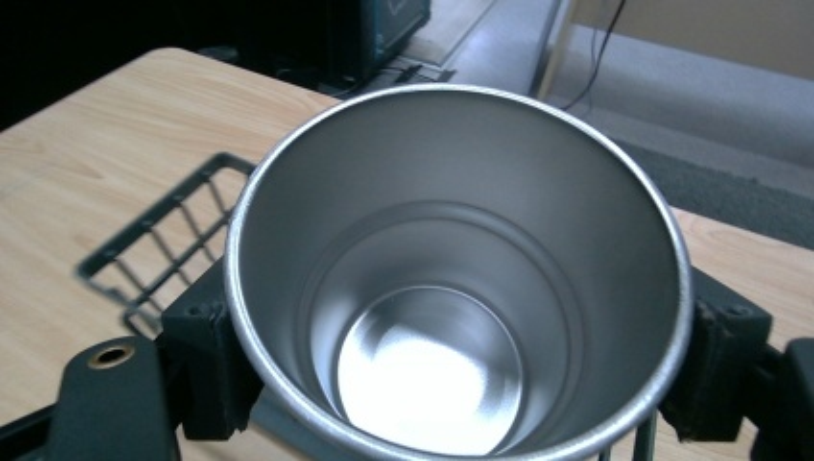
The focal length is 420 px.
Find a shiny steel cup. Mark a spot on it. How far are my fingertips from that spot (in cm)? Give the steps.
Where the fingertips would meet: pixel (438, 262), depth ≈ 11.2 cm
Shiny steel cup: pixel (459, 291), depth ≈ 13.3 cm
Ahead = object depth - fingertip depth = 13.3 - 11.2 = 2.1 cm
Right of the fingertips ≈ 0.8 cm
Down from the fingertips ≈ 1.1 cm
Straight-line distance = √(ahead² + right² + down²) = √(2.1² + 0.8² + 1.1²) = 2.5 cm
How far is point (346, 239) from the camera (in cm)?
10.1
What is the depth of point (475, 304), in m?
0.132
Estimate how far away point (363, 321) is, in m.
0.128
